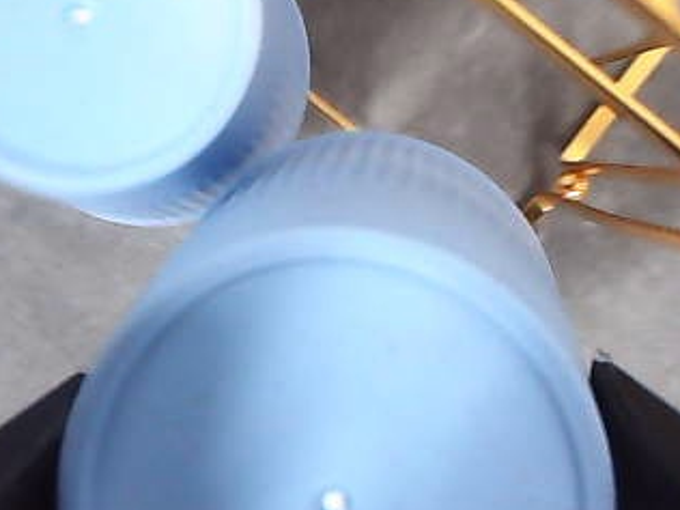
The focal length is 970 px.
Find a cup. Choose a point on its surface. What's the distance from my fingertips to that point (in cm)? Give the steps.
Where the fingertips would meet: pixel (345, 404), depth ≈ 12.3 cm
Cup: pixel (336, 476), depth ≈ 10.1 cm
Ahead = object depth − fingertip depth = 10.1 − 12.3 = -2.2 cm
Right of the fingertips ≈ -0.1 cm
Down from the fingertips ≈ 0.2 cm
Distance = √(ahead² + right² + down²) = √((-2.2)² + (-0.1)² + 0.2²) = 2.2 cm
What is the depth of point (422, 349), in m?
0.100
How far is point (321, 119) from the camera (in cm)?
29.2
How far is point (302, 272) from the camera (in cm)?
10.0
